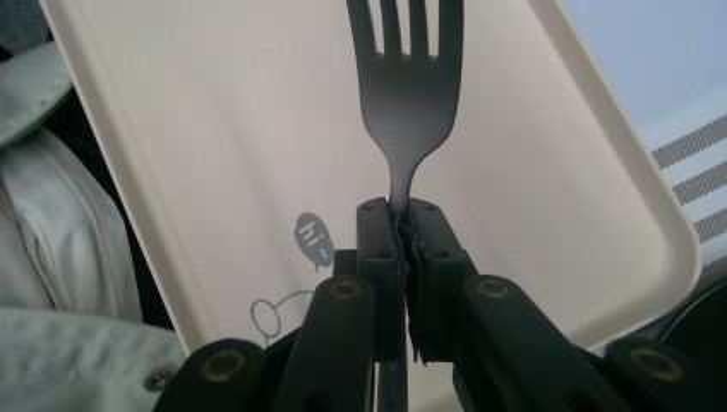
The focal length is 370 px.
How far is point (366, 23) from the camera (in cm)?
9.1
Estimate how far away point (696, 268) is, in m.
0.19
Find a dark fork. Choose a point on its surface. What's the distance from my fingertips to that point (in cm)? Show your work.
Where the fingertips would meet: at (392, 227), depth ≈ 11.2 cm
Dark fork: at (407, 83), depth ≈ 9.2 cm
Forward = object depth − fingertip depth = 9.2 − 11.2 = -2.0 cm
Right of the fingertips ≈ 0.2 cm
Down from the fingertips ≈ -3.7 cm
Straight-line distance = √(forward² + right² + down²) = √((-2.0)² + 0.2² + (-3.7)²) = 4.2 cm
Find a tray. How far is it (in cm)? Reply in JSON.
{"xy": [215, 81], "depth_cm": 22.3}
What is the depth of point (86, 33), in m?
0.23
